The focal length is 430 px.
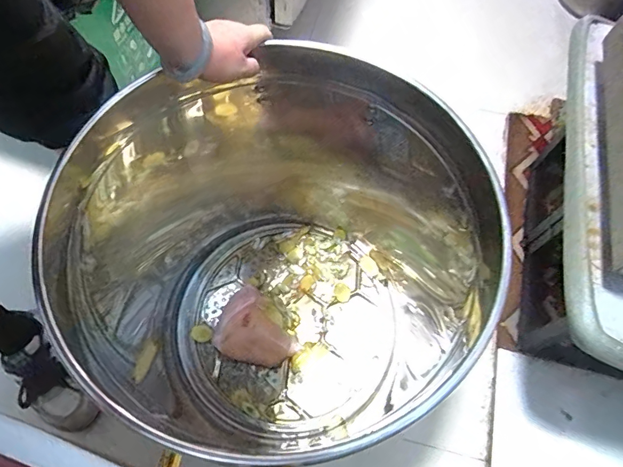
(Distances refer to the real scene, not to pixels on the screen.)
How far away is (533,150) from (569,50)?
0.247 metres

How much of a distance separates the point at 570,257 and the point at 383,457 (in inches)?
19.15

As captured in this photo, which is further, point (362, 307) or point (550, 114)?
point (550, 114)

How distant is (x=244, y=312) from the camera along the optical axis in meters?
0.775

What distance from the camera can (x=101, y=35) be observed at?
0.793 meters

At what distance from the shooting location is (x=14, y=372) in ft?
2.271

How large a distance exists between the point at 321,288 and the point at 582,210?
0.475m

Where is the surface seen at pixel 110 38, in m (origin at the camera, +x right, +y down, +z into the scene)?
(-0.380, -0.368, 0.806)

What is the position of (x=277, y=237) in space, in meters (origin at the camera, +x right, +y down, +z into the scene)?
(-0.072, 0.009, 0.910)

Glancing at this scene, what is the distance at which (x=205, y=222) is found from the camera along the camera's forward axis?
959mm

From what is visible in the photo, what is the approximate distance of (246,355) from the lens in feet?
2.543

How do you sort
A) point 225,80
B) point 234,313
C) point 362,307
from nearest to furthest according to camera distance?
point 225,80 → point 234,313 → point 362,307

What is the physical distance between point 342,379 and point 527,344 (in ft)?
1.194

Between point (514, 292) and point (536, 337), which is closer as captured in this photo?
point (536, 337)

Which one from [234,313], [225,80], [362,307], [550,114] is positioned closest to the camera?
[225,80]

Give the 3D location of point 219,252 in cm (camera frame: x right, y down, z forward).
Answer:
(-19.5, 4.0, 90.4)

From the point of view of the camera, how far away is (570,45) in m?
0.844

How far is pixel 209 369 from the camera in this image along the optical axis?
2.622 feet

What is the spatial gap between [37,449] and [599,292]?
617 mm

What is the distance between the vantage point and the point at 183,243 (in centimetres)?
92.7

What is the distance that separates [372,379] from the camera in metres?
0.802

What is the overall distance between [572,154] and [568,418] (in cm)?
48.6

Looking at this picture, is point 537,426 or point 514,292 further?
point 514,292
